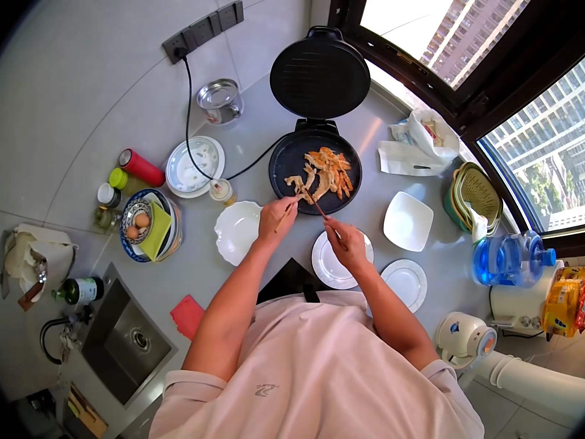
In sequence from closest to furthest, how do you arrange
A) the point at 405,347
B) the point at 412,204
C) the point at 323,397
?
the point at 323,397
the point at 405,347
the point at 412,204

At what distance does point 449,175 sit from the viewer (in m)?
0.709

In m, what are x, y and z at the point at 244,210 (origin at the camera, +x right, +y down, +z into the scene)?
(-0.142, -0.026, 0.659)

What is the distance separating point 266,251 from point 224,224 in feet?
0.728

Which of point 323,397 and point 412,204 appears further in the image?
point 412,204

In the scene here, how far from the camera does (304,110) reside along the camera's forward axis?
632 millimetres

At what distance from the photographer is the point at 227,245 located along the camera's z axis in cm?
62.3

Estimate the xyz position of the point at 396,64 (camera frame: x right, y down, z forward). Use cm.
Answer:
(37.9, -57.6, 61.6)

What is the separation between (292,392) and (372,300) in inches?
12.10

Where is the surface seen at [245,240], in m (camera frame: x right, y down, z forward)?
(-0.138, 0.060, 0.646)

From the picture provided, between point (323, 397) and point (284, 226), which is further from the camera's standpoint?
point (284, 226)

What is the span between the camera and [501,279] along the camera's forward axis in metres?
0.538

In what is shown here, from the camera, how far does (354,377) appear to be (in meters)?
0.241

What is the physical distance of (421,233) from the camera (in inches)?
24.17

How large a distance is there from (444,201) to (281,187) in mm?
581

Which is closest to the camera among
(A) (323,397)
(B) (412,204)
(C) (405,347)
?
(A) (323,397)

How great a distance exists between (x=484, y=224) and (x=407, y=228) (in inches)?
10.55

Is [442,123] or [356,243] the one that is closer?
[356,243]

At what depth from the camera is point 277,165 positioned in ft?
2.238

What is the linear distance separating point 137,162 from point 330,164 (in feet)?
1.948

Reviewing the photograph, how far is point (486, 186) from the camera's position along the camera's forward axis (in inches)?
22.88

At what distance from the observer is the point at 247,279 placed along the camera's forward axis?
428 mm

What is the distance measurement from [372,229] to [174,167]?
68.4cm
